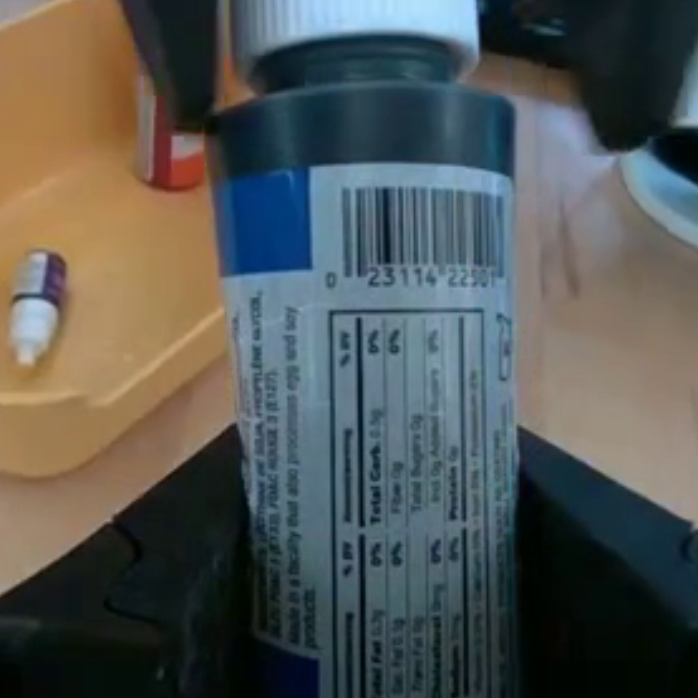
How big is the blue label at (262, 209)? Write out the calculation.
Actual size ≈ 1.0 cm
Endpoints: (260, 174), (268, 269)
Apparent size = sqrt((268 - 260)^2 + (269 - 174)^2) = 95 px
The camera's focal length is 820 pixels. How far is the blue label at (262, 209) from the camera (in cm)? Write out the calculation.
Depth = focal length * actual size / apparent size = 820 * 1.0 / 95 = 8.6 cm
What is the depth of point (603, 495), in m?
0.080
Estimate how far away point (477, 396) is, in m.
0.082
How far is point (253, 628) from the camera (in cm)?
8.5
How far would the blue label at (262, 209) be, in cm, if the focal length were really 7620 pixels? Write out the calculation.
Depth = focal length * actual size / apparent size = 7620 * 1.0 / 95 = 80.2 cm
